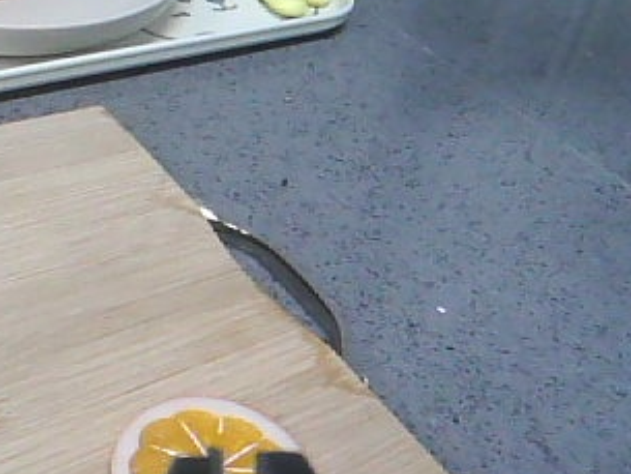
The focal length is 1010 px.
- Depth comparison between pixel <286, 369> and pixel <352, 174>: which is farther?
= pixel <352, 174>
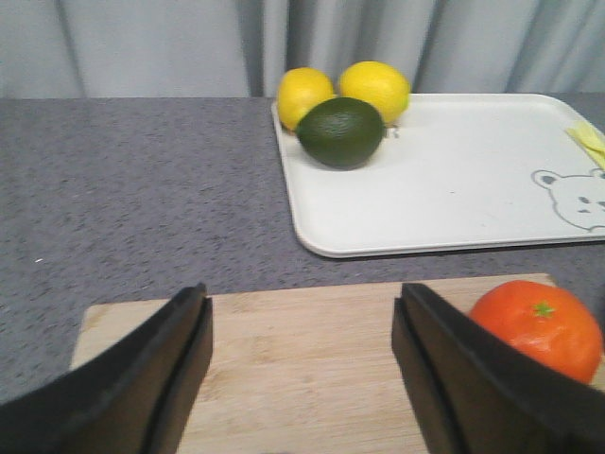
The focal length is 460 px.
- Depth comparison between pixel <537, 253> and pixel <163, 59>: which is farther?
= pixel <163, 59>
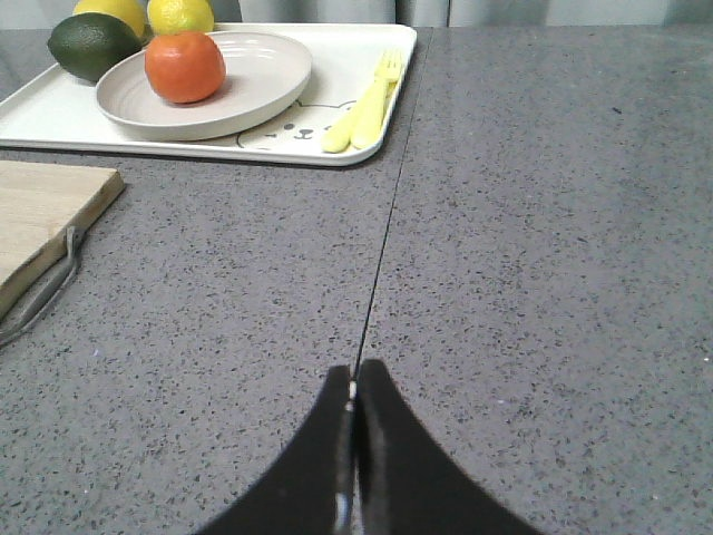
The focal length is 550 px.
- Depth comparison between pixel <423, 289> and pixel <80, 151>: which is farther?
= pixel <80, 151>
